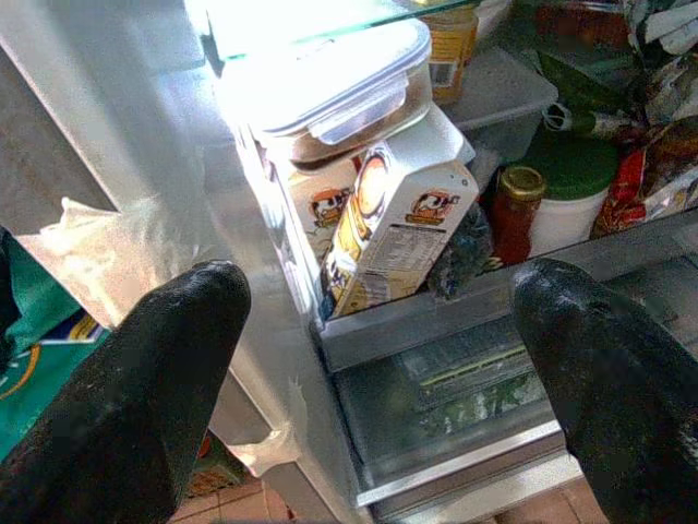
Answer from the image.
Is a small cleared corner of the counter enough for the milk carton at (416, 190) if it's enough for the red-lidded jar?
no
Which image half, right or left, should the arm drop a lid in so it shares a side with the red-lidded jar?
right
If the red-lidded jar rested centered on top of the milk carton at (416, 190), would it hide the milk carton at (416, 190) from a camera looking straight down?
no
